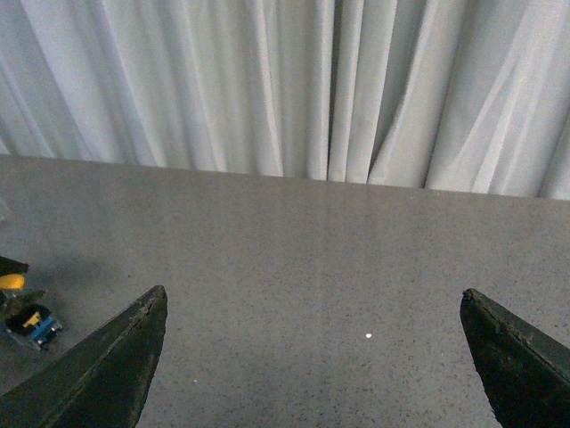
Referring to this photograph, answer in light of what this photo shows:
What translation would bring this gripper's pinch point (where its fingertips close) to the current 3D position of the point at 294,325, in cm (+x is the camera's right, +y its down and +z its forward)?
(0.2, 9.2, 28.1)

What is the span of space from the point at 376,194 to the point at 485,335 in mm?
559

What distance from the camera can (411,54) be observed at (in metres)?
0.505

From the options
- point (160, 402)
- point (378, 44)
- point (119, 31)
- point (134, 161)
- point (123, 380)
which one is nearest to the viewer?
point (123, 380)

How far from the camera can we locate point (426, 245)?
49.9 cm

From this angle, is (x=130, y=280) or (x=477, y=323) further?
(x=130, y=280)

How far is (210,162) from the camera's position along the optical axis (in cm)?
72.4

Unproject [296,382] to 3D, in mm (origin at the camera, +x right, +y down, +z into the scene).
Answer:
(10, 150, 324)

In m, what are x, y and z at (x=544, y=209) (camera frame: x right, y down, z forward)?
(0.424, -0.014, 0.574)

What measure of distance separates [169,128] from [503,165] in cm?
61.7

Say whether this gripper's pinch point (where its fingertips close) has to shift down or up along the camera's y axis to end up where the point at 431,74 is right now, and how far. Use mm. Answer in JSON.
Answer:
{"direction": "up", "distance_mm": 240}

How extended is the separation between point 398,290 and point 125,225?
42.1cm

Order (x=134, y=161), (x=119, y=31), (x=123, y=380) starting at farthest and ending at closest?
(x=134, y=161), (x=119, y=31), (x=123, y=380)

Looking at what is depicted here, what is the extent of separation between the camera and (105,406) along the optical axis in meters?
0.071

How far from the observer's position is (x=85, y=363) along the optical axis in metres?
0.068

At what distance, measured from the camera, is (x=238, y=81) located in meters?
0.629

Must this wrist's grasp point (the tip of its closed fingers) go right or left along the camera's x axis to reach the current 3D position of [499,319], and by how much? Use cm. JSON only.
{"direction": "right", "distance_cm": 4.2}

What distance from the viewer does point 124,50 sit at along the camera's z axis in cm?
62.6

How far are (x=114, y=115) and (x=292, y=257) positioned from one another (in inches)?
20.40

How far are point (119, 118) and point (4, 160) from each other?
1.071 ft

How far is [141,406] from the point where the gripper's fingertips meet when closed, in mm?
51

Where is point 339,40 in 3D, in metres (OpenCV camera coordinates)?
(0.081, -0.265, 0.526)

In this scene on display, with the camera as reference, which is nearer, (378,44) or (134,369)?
(134,369)

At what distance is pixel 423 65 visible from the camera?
1.715 feet

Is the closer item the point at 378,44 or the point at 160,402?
the point at 160,402

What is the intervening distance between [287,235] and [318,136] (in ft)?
0.663

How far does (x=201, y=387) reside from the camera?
320 mm
